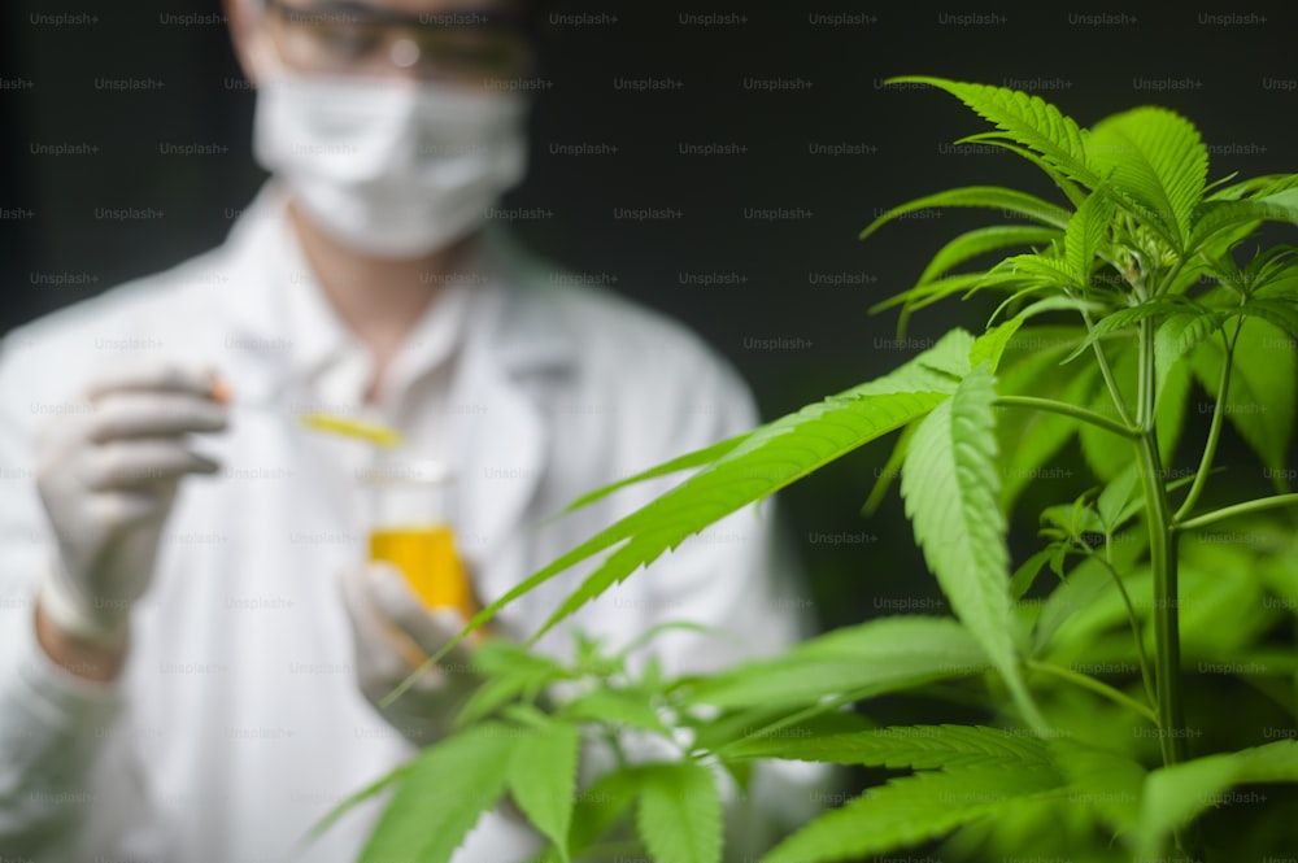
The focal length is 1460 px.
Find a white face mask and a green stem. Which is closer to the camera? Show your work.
White face mask: pixel (391, 156), depth ≈ 75.5 cm
Green stem: pixel (1159, 569), depth ≈ 38.1 cm
Depths: 38.1 < 75.5
Closer: green stem
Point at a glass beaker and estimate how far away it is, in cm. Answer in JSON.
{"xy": [418, 528], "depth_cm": 71.9}
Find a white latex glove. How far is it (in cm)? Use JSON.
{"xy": [117, 489], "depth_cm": 71.0}
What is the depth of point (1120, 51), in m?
0.82
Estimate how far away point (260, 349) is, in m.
0.79
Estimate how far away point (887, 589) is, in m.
0.83
